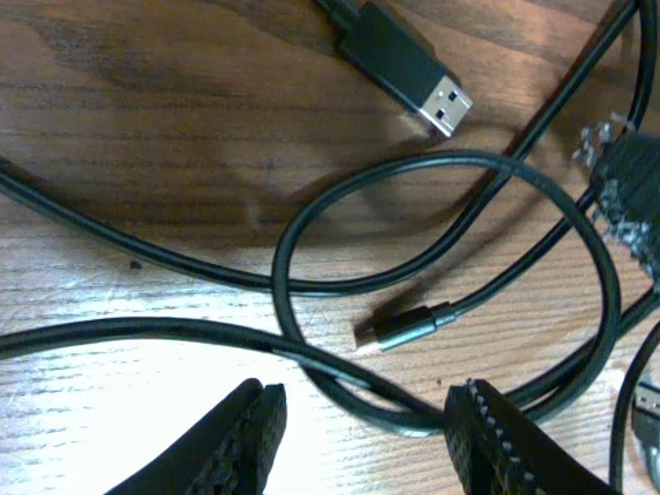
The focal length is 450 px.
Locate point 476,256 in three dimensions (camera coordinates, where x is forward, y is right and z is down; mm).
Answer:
(145, 49, 3)

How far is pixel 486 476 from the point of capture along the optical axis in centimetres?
8.0

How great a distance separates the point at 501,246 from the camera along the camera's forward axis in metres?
0.146

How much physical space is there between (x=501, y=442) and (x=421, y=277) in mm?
75

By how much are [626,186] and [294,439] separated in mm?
122

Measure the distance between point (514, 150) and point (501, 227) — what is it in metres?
0.025

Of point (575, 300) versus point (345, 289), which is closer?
point (345, 289)

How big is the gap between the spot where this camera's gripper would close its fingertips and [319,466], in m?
0.070

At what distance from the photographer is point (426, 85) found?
117 mm

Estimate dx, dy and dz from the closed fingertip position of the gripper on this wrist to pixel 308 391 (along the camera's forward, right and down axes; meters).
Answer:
(0.046, -0.013, 0.011)

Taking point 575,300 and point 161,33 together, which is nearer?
point 161,33

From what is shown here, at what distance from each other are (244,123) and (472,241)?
79mm

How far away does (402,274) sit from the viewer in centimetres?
13.4

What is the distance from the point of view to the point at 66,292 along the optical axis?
11.4cm

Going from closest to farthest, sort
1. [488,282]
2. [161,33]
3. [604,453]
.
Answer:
1. [161,33]
2. [488,282]
3. [604,453]

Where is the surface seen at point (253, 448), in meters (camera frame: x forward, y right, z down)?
(0.086, -0.014, 0.038)

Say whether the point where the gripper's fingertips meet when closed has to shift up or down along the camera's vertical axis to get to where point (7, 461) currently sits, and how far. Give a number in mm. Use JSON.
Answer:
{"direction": "down", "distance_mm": 22}

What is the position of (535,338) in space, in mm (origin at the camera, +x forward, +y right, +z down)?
(163, 78, 35)

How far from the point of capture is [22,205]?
0.106m

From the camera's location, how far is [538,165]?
0.142 metres

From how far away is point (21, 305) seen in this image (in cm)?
11.3

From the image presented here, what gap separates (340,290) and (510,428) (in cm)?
6.8

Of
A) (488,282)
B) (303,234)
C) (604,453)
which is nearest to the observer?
(303,234)

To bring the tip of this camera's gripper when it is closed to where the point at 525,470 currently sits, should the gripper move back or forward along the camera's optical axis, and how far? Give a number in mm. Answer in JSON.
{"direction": "back", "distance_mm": 35}

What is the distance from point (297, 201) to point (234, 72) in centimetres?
3.6

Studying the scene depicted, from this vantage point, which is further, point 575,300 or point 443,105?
point 575,300

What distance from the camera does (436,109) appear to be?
12.0 centimetres
